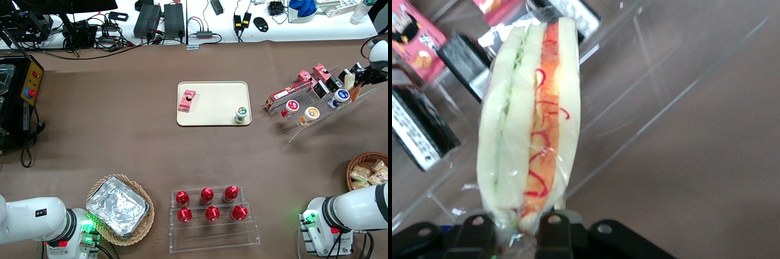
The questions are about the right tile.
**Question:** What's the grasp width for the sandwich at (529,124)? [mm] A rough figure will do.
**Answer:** 43

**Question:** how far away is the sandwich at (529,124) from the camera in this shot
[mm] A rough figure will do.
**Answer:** 129

